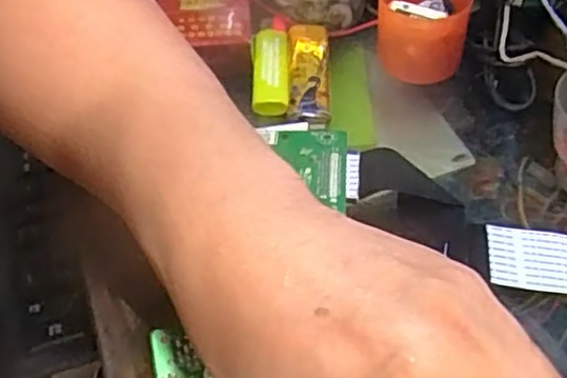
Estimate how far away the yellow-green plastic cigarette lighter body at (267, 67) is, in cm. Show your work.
Opposite edges: (270, 27), (269, 118)
Physical size ≈ 5.1 cm
Apparent size = √((270 − 269)² + (118 − 27)²) = 91 px
Focal length ≈ 700 px
Depth = focal length × physical size / apparent size = 700 × 5.1 / 91 = 39.2 cm
